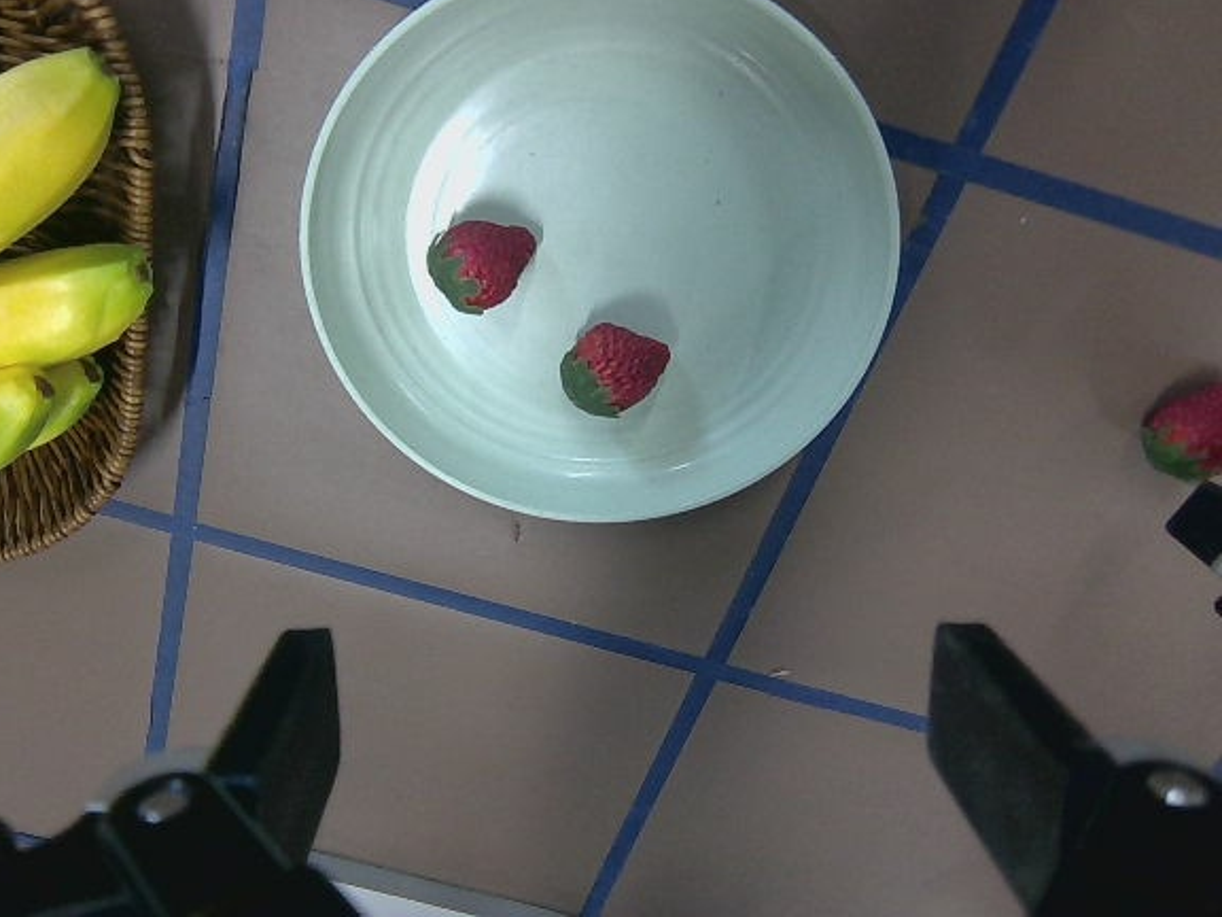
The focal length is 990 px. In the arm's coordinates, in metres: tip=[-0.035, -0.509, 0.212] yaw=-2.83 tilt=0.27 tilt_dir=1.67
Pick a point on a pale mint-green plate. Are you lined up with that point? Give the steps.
Pale mint-green plate: at (624, 105)
Where the gripper would land: (639, 241)
Error right in the image: about -0.005 m
Error up in the image: about 0.046 m
Image right, in the arm's axes = (cos(yaw), sin(yaw)) = (cos(-2.83), sin(-2.83)) = (-0.952, -0.307)
Image up, in the arm's axes = (-sin(yaw), cos(yaw)) = (0.307, -0.952)
Move = error right * image right + error up * image up = -0.005 * (-0.952, -0.307) + 0.046 * (0.307, -0.952) = (0.019, -0.042) m
Target = tip + move = (-0.035, -0.509) + (0.019, -0.042) = (-0.016, -0.551) m
Distance to move = sqrt(0.019^2 + (-0.042)^2) = 0.046 m
Lined up (within 0.02 m)? 0.046 >= 0.02, so no
